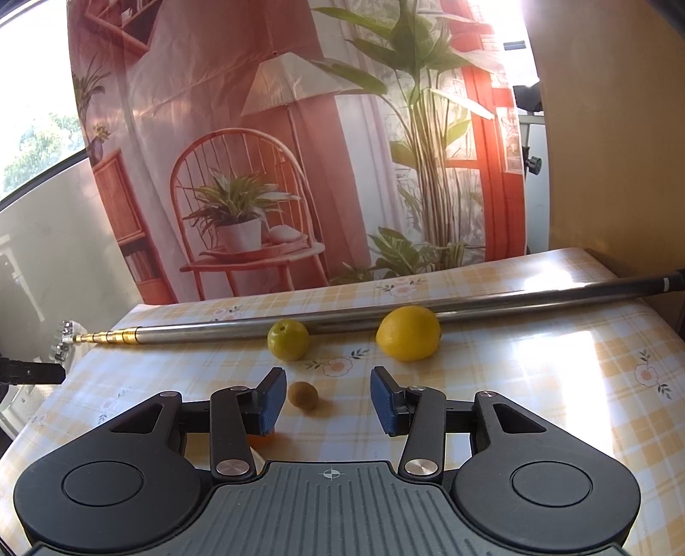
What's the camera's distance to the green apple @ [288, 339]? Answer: 34.0 centimetres.
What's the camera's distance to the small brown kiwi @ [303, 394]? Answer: 28.1 centimetres.
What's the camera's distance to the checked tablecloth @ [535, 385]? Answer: 23.4 centimetres.
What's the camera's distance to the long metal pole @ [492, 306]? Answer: 32.0 centimetres.
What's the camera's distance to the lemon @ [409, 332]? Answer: 28.5 centimetres.
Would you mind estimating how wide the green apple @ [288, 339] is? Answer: 4.7 centimetres.
